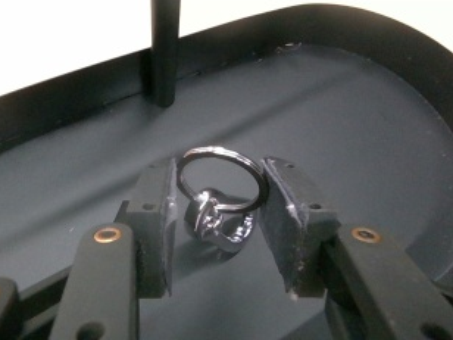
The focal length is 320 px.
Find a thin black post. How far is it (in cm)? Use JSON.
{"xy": [163, 66], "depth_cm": 14.5}
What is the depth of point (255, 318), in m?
0.13
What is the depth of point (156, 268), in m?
0.08
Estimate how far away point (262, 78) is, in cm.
18.6
